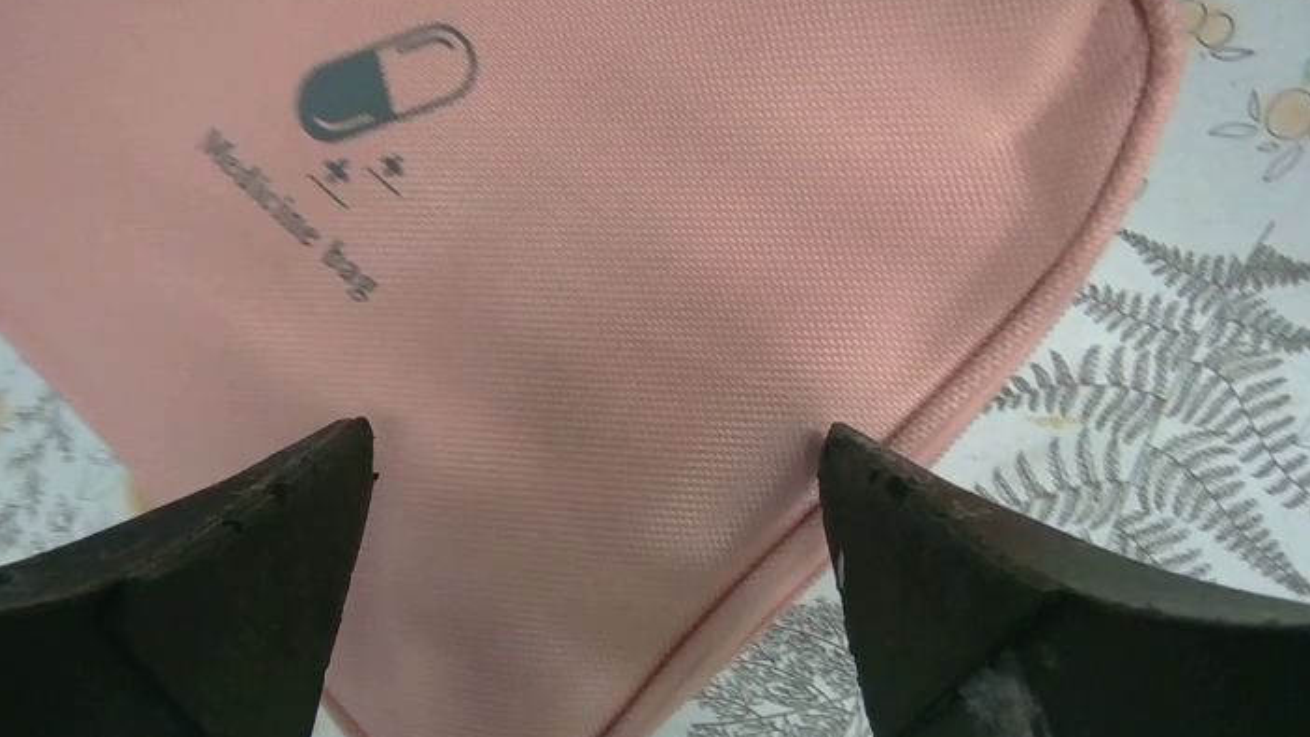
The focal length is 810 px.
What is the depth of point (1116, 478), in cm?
22.0
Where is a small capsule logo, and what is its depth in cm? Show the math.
Position in the image: (390, 81)
Opposite edges: (372, 46), (400, 119)
Size in pixels = √((400 − 372)² + (119 − 46)²) = 78 px
Physical size ≈ 1.7 cm
Depth = focal length × physical size / size in pixels = 810 × 1.7 / 78 = 17.7 cm
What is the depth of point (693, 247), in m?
0.15
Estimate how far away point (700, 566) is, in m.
0.16
